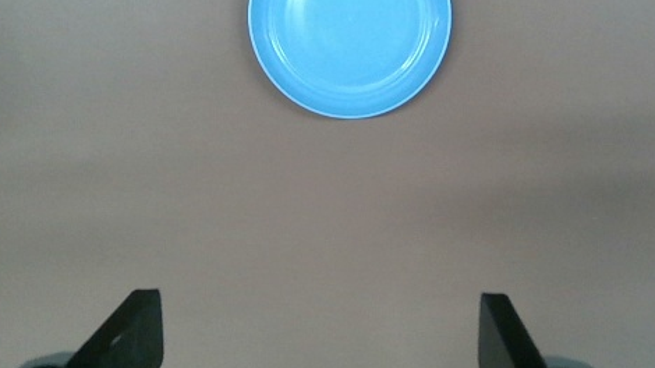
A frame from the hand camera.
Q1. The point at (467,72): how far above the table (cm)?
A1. Approximately 0.0 centimetres.

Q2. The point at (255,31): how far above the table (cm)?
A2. Approximately 2.0 centimetres.

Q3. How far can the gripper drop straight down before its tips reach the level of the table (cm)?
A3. Approximately 40.0 centimetres.

